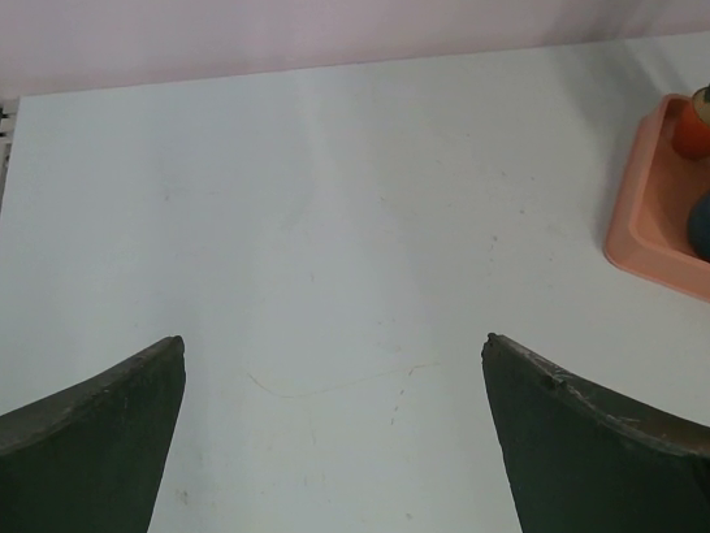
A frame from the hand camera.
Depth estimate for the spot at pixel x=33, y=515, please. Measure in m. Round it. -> 0.07 metres.
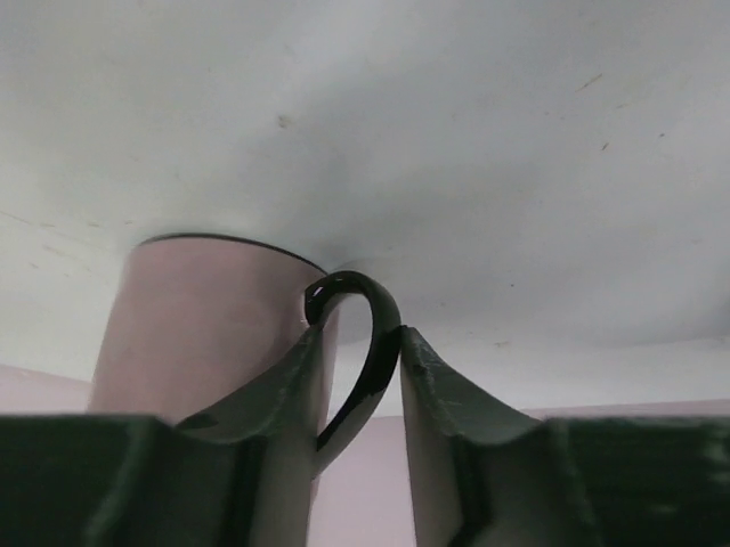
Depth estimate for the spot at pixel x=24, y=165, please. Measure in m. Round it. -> 0.13 metres.
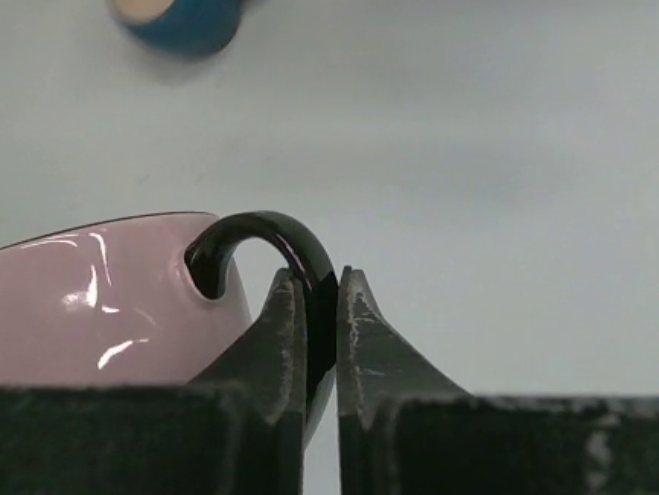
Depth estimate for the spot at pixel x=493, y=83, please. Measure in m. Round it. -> 0.36 metres.
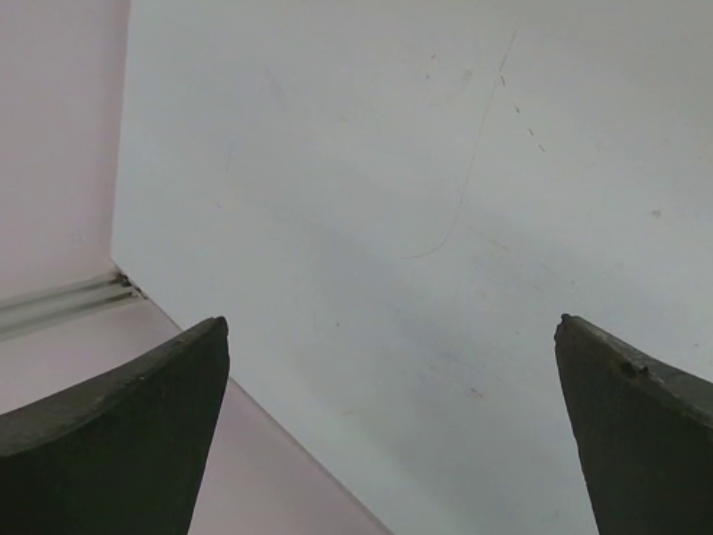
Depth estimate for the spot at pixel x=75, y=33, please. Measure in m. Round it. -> 0.53 metres.
